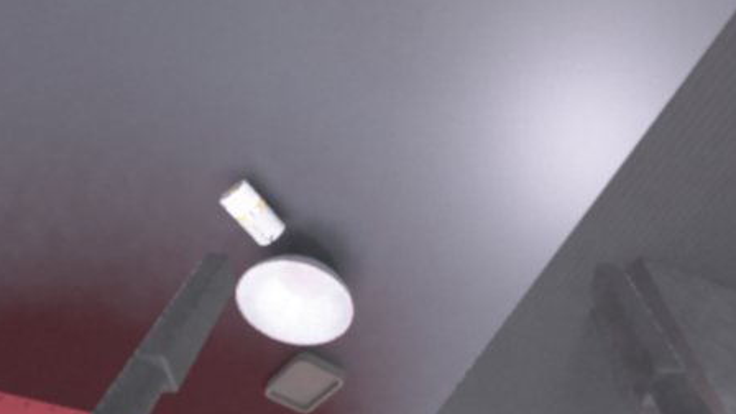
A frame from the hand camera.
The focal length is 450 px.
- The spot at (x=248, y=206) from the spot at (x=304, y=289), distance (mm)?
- 113 millimetres.
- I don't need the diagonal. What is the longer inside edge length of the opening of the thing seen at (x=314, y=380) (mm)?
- 81 millimetres.
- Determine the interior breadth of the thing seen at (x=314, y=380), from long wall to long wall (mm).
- 52 millimetres.
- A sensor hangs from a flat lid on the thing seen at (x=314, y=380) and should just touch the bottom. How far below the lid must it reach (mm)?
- 8 millimetres.
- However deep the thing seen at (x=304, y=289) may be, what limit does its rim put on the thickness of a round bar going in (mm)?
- 101 millimetres.
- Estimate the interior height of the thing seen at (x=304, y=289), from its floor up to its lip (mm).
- 35 millimetres.
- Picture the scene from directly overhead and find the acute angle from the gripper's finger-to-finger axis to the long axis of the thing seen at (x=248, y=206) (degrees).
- 59°.
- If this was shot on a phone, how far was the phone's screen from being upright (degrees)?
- 57°.
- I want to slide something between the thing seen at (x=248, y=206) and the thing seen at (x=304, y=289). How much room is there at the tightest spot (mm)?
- 13 millimetres.
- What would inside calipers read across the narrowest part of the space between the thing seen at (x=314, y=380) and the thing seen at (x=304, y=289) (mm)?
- 64 millimetres.
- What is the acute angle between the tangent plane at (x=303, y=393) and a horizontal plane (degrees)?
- 1°.
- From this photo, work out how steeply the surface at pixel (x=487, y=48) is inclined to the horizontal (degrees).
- 0°.
